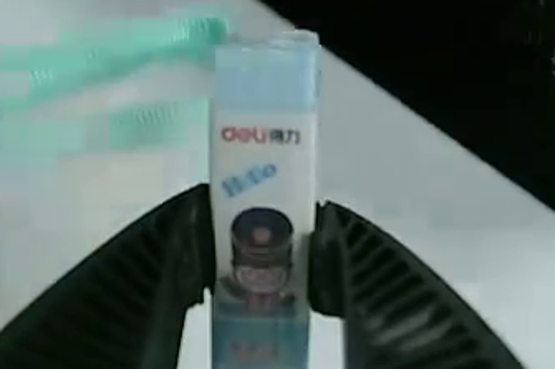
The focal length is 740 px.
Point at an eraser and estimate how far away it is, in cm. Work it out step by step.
Position in the image: (265, 81)
Opposite edges: (215, 217), (314, 220)
Apparent span = √((314 - 215)² + (220 - 217)²) = 99 px
Physical span ≈ 1.7 cm
Depth = focal length · physical span / apparent span = 740 · 1.7 / 99 = 12.7 cm
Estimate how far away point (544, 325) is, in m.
0.419
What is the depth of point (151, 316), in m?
0.098
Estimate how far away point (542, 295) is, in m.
0.431
